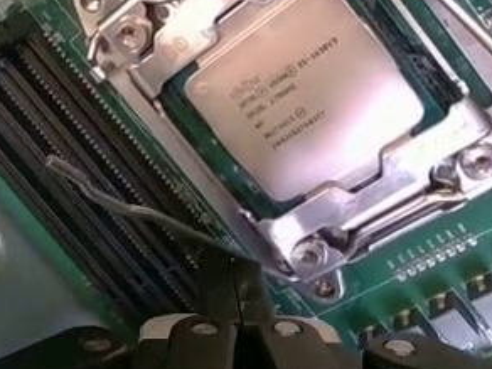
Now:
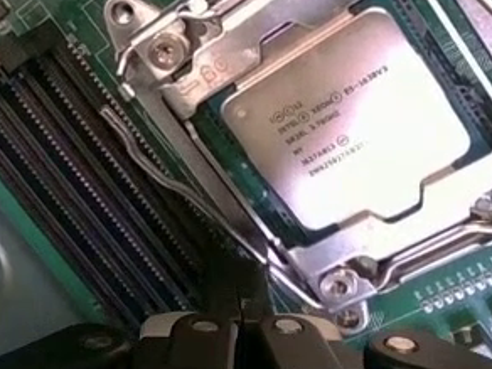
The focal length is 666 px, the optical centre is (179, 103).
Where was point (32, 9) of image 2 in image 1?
[10, 1]
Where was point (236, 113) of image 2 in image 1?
[199, 90]
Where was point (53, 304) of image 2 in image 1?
[46, 280]
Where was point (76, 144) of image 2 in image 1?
[57, 126]
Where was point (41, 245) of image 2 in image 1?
[33, 224]
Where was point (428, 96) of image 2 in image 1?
[379, 66]
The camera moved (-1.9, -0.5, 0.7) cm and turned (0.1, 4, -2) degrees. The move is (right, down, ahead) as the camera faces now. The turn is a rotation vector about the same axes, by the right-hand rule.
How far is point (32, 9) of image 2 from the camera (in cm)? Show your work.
In image 1: (10, 1)
Lens distortion: small
With the camera's turn undone = (10, 1) rotated by (-0.1, -4, 2) degrees = (-37, -7)
Disparity in x = -37 - 32 = -69 px
Pixels from centre = -37 - 179 = -216 px
Depth = (focal length * move right - pixels from centre * move ahead) / disparity = (666 * (-1.9) - (-216) * 0.7) / (-69) = (-1265.4 - (-151.2)) / (-69) = -1114.2 / (-69) = 16.1 cm
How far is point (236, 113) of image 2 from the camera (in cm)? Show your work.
In image 1: (199, 90)
Lens distortion: small
With the camera's turn undone = (199, 90) rotated by (-0.1, -4, 2) degrees = (153, 91)
Disparity in x = 153 - 236 = -83 px
Pixels from centre = 153 - 179 = -26 px
Depth = (focal length * move right - pixels from centre * move ahead) / disparity = (666 * (-1.9) - (-26) * 0.7) / (-83) = (-1265.4 - (-18.2)) / (-83) = -1247.2 / (-83) = 15.0 cm
